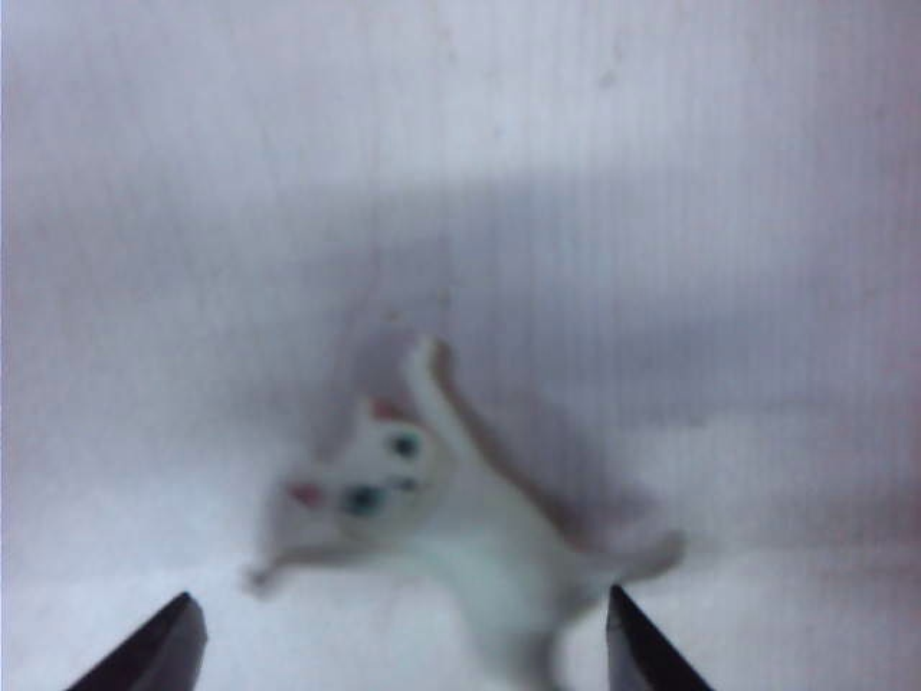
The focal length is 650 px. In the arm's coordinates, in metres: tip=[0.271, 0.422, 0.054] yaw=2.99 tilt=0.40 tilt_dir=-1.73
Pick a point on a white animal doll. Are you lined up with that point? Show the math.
White animal doll: at (461, 531)
Where the gripper would land: (418, 542)
Error right in the picture ≈ 0.007 m
Error up in the picture ≈ 0.002 m
Picture right, in the arm's axes = (cos(yaw), sin(yaw)) = (cos(2.99), sin(2.99)) = (-0.989, 0.151)
Picture up, in the arm's axes = (-sin(yaw), cos(yaw)) = (-0.151, -0.989)
Move = error right × picture right + error up × picture up = 0.007 × (-0.989, 0.151) + 0.002 × (-0.151, -0.989) = (-0.007, -0.001) m
Target = tip + move = (0.271, 0.422) + (-0.007, -0.001) = (0.264, 0.421) m
Distance to move = √((-0.007)² + (-0.001)²) = 0.007 m
Lined up (within 0.02 m)? 0.007 < 0.02, so yes
